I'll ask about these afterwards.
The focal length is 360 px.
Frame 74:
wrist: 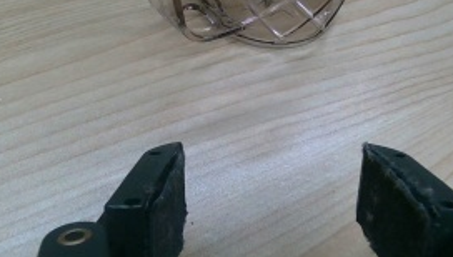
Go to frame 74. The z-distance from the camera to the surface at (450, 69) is 17 cm.
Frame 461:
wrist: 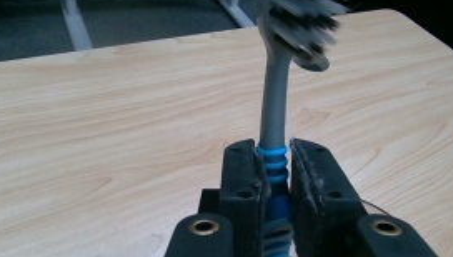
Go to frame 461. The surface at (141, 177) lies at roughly 29 cm from the camera.
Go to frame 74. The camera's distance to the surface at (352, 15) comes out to 19 cm.
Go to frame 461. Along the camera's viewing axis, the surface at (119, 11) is 171 cm out.
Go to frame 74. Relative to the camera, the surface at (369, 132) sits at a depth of 15 cm.
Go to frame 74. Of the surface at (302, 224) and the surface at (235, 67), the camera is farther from the surface at (235, 67).
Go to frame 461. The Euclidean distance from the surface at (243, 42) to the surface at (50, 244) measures 32 cm.
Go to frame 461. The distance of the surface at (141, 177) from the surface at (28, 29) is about 150 cm.
